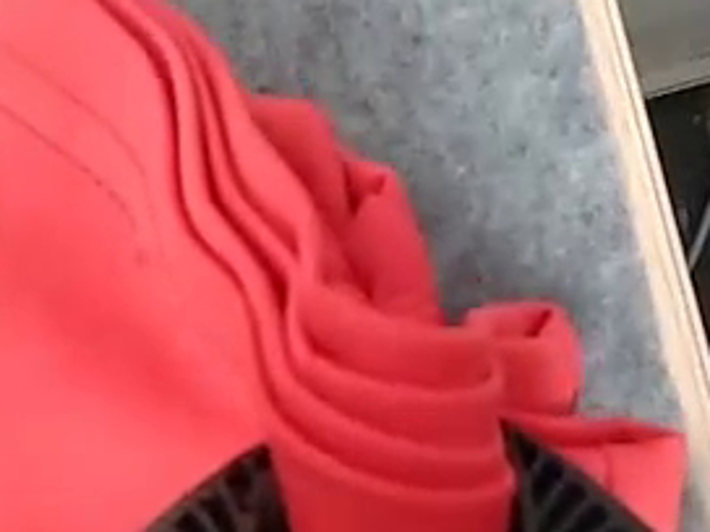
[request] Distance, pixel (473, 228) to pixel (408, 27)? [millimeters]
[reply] 31
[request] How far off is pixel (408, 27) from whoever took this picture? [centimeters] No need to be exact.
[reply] 17
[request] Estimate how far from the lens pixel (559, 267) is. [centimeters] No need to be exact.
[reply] 17
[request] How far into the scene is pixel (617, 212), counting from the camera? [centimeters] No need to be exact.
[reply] 17
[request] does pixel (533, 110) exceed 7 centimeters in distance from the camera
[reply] Yes.
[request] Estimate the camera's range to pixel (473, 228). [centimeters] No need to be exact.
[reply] 17
